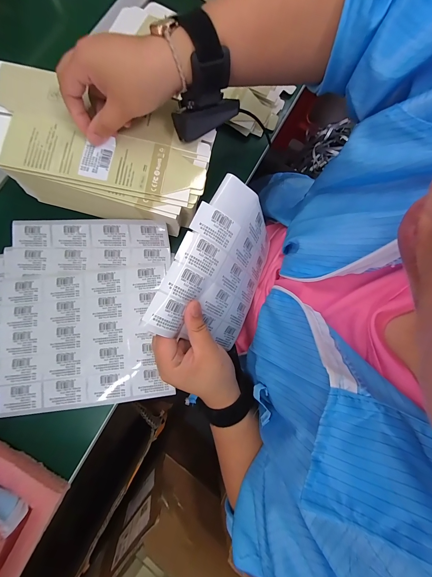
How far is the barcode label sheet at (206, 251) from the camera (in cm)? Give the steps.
Opposite edges: (241, 181), (162, 337)
True size ≈ 19.7 cm
Size in pixels = √((241 - 162)² + (337 - 181)²) = 175 px
Focal length ≈ 250 px
Distance = focal length × true size / size in pixels = 250 × 19.7 / 175 = 28.1 cm
